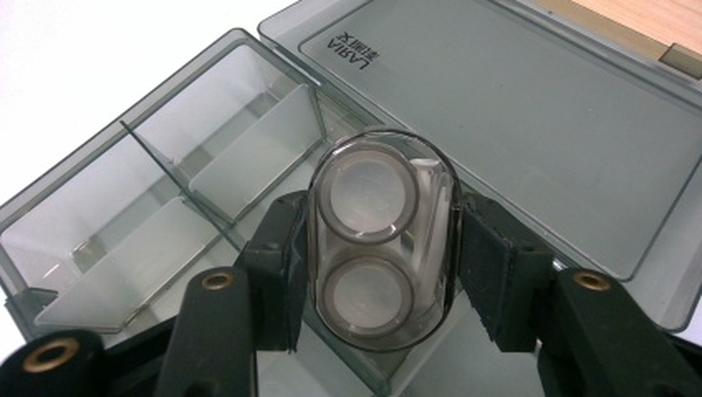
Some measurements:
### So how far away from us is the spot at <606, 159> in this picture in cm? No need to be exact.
16 cm.

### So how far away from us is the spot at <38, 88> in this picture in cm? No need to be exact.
21 cm.

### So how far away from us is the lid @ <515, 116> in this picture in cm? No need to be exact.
17 cm.

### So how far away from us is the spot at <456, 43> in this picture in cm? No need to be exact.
19 cm.

